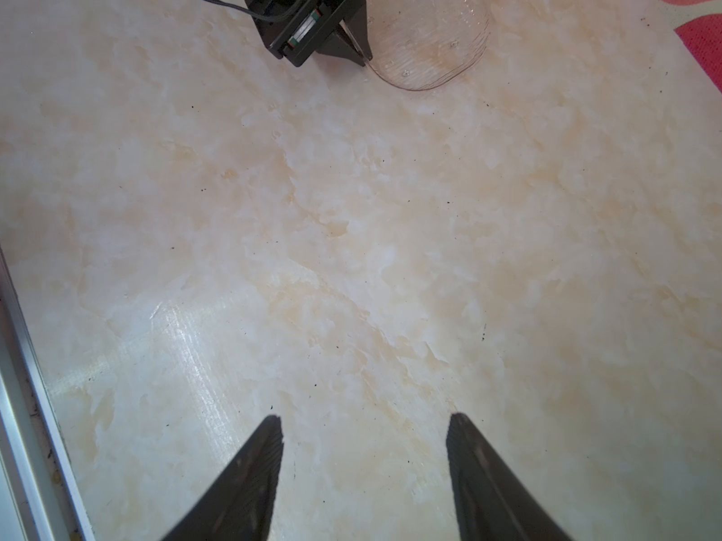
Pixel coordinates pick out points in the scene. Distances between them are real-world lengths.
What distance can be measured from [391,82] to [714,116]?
346 millimetres

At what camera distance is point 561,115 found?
0.30 meters

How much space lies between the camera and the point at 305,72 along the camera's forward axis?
303mm

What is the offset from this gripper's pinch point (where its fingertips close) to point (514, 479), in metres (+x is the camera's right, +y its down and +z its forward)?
(0.034, -0.003, -0.027)

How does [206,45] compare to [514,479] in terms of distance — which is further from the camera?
[206,45]

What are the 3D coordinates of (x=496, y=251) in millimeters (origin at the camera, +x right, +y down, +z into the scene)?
(128, -17, 283)

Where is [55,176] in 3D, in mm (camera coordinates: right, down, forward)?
(-283, -82, 281)

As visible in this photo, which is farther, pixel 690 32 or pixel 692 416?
pixel 690 32

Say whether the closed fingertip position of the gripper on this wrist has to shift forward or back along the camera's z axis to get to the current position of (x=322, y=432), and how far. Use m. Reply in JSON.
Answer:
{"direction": "forward", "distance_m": 0.161}

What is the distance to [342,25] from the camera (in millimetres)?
269

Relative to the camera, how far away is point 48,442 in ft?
0.83

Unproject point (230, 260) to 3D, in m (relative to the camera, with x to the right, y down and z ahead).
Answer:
(-0.117, -0.009, 0.275)

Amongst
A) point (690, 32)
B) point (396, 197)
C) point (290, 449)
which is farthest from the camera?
point (690, 32)

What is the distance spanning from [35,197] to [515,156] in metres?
0.45

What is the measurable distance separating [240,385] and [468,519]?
22.3cm

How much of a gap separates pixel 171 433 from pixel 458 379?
0.24 metres

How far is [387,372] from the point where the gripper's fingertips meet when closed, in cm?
17.4

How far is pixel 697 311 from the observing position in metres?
0.28

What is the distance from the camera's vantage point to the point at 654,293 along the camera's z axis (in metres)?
0.28

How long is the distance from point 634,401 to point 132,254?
46.3 cm

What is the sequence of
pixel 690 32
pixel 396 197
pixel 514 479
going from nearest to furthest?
pixel 514 479, pixel 396 197, pixel 690 32

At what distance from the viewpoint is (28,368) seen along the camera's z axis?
26.0 cm

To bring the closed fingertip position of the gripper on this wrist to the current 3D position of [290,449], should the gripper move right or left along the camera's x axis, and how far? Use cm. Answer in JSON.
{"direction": "left", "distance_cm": 5.7}

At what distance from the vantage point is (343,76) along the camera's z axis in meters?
0.30

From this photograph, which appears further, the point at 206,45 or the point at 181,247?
the point at 206,45

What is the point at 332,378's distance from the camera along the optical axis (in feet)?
0.86

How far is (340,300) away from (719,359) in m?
0.35
